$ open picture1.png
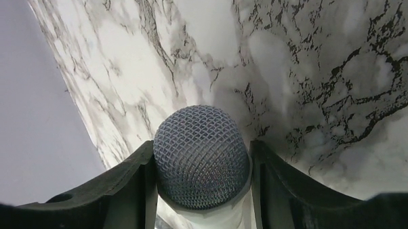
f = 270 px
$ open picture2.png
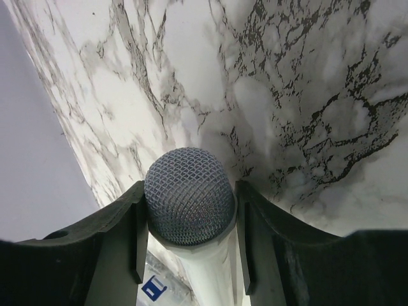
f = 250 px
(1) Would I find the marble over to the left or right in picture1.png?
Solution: right
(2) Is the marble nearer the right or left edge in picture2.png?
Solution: right
